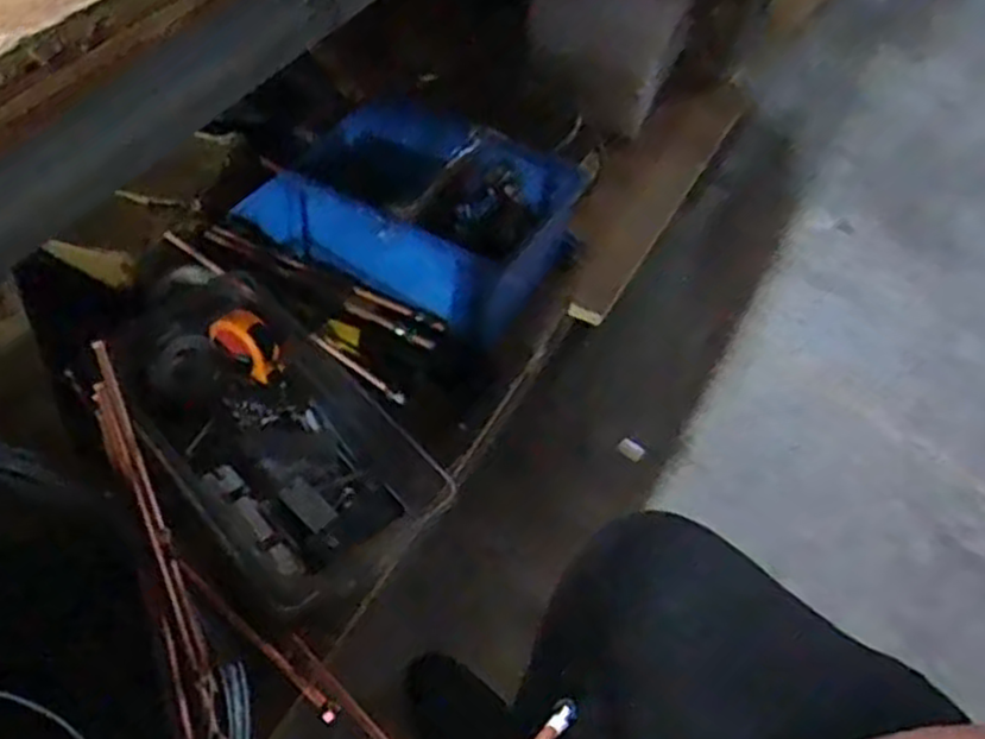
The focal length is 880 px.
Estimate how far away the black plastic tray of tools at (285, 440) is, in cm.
79.9
